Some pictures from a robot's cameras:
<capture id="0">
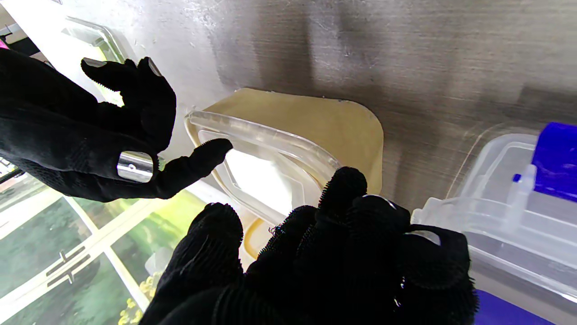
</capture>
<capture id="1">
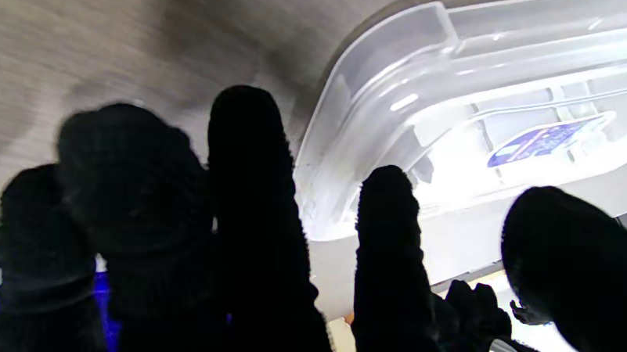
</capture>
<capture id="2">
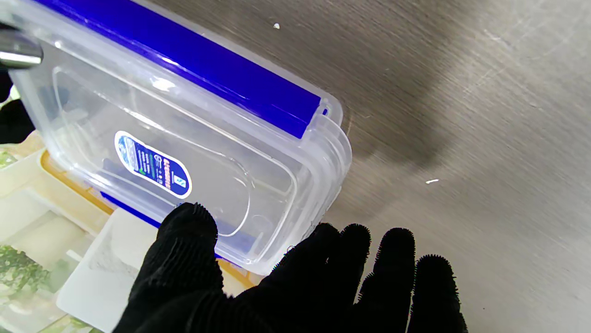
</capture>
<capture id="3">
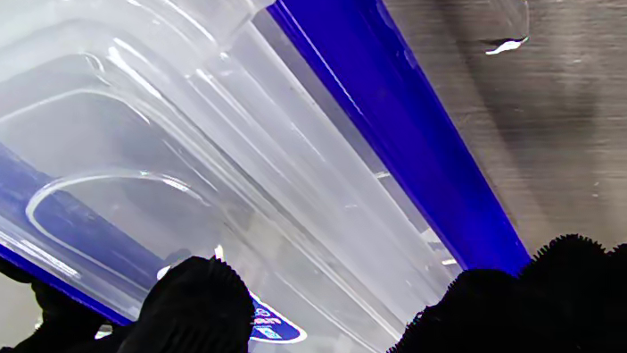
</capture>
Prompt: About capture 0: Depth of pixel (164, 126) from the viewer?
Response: 168 mm.

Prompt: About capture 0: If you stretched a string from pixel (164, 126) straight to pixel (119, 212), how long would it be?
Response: 453 mm.

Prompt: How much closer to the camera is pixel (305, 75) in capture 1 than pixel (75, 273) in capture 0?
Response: 301 mm.

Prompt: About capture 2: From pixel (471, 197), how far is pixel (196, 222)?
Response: 175 mm.

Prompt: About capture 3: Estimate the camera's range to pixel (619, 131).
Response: 152 mm.

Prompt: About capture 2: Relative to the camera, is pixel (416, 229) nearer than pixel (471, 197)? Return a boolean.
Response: False

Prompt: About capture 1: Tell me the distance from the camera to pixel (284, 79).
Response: 115 mm.

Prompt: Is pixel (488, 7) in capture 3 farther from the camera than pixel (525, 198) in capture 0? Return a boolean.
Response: True

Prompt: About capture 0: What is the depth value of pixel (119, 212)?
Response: 518 mm.

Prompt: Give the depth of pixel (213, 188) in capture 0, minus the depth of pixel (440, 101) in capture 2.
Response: 363 mm.

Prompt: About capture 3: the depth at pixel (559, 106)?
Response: 153 mm.

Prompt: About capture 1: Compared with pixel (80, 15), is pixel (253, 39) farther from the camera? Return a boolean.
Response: True

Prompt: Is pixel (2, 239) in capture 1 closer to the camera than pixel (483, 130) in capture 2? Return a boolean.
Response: True

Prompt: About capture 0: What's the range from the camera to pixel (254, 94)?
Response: 201 mm.

